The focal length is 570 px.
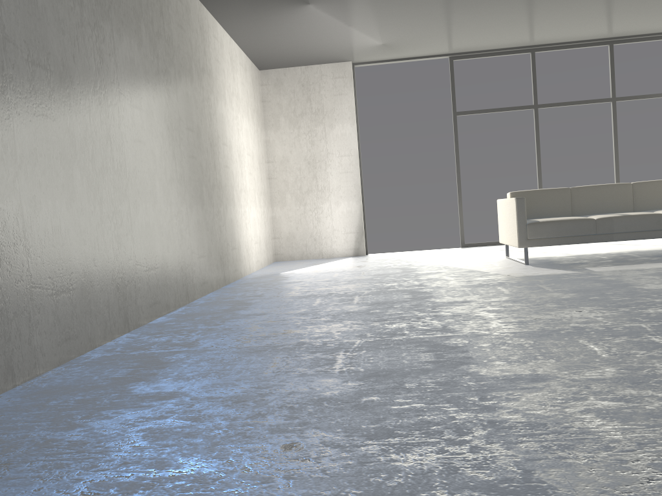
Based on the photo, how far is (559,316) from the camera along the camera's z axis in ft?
8.96

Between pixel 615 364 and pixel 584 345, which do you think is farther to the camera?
pixel 584 345

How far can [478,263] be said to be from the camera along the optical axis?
17.7 ft

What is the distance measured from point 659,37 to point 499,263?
165 inches

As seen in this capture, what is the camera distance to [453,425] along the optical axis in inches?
57.9

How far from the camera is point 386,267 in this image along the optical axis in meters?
5.68

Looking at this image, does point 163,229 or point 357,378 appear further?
point 163,229

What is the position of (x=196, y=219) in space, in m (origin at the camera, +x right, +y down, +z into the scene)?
(-1.05, -0.22, 4.46)

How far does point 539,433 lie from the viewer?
4.53 ft

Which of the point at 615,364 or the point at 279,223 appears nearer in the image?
the point at 615,364

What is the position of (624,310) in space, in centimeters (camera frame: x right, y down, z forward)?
(141, 30, 275)

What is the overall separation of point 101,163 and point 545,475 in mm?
2614

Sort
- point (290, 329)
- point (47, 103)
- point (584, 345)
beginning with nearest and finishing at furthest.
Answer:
point (584, 345)
point (47, 103)
point (290, 329)

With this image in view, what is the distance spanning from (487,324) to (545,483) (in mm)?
1560

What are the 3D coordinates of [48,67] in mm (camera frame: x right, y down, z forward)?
(-1262, -806, 2559)

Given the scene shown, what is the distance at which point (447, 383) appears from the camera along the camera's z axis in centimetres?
182

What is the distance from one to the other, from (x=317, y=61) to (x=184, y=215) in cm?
379

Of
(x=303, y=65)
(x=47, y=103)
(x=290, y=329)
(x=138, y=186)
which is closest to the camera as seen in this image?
(x=47, y=103)

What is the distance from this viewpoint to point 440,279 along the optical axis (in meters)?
4.41

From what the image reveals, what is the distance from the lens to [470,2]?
5531mm

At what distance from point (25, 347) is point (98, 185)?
989 mm

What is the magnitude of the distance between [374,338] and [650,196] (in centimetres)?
411

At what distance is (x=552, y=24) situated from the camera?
21.0ft
